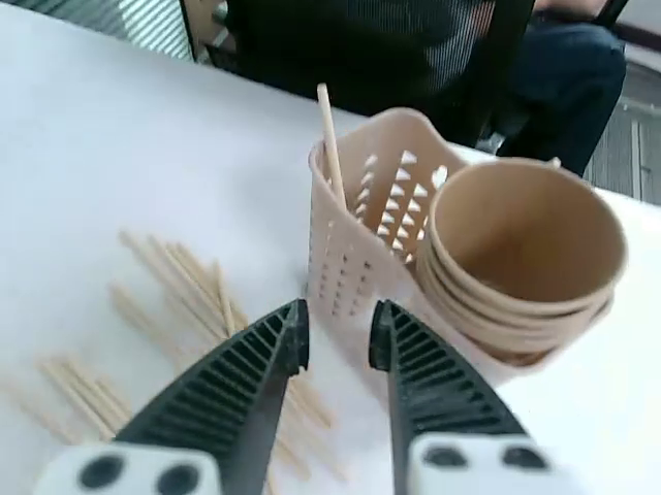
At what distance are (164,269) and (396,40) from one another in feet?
1.169

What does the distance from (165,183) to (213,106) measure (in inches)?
4.04

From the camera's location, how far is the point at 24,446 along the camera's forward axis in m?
0.288

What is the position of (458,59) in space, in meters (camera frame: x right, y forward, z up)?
(0.136, 0.534, 0.216)

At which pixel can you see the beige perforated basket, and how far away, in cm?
(355, 242), 22.5 cm

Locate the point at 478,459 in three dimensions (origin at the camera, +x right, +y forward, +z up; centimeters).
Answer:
(2.2, 7.4, -3.4)

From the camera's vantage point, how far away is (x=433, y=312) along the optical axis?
197 mm

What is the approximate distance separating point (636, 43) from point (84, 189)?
214.2cm

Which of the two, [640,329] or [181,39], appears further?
[181,39]

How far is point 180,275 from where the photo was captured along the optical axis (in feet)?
1.176

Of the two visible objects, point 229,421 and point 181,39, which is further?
point 181,39

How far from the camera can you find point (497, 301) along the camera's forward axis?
0.543ft

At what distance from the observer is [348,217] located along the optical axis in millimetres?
217

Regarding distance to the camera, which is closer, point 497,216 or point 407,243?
point 497,216

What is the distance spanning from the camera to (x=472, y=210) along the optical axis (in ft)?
0.700

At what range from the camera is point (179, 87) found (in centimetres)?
47.0

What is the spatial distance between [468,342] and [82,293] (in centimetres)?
28.7

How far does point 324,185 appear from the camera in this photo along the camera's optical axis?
0.725ft
